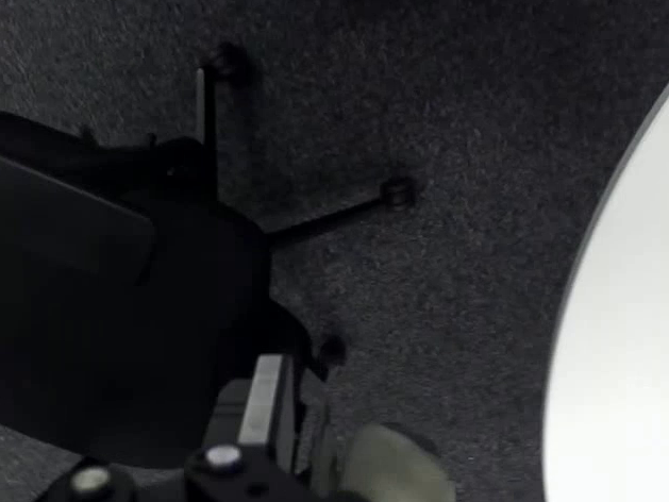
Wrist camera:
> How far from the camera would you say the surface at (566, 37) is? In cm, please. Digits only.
122.3
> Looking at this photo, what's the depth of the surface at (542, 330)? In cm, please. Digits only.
140.0
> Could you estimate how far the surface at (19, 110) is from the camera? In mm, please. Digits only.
1425
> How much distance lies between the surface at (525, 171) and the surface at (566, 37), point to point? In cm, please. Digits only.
23.1
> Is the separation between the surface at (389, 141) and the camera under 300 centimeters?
yes
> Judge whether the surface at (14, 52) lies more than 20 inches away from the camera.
yes
